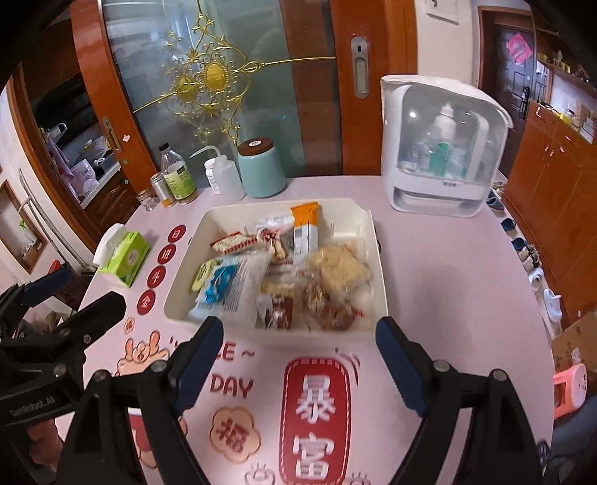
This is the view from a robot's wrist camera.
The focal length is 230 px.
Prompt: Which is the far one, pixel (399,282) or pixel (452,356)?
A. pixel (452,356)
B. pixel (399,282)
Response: B

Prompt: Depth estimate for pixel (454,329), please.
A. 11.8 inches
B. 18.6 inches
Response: A

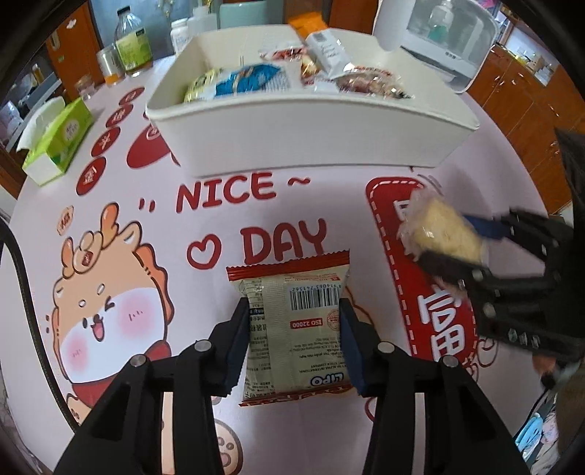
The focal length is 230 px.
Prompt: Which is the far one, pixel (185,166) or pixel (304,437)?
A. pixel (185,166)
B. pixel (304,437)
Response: A

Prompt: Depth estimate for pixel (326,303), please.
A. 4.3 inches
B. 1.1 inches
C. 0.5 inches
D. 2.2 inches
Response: A

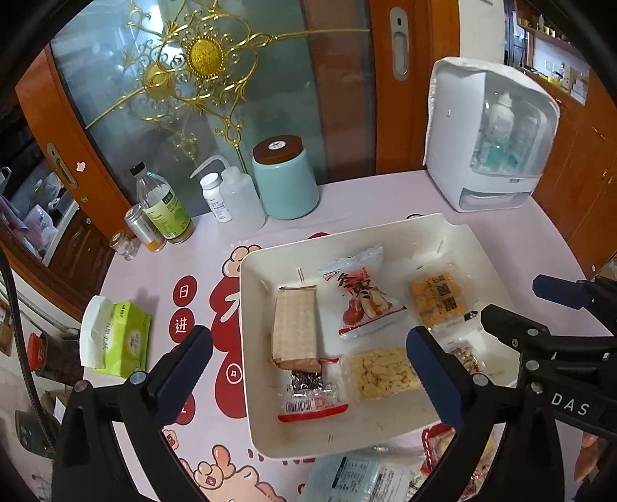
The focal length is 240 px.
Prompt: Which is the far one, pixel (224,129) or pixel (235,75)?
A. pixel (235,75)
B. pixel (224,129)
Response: B

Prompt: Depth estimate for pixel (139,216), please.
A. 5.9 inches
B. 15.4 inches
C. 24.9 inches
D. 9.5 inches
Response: B

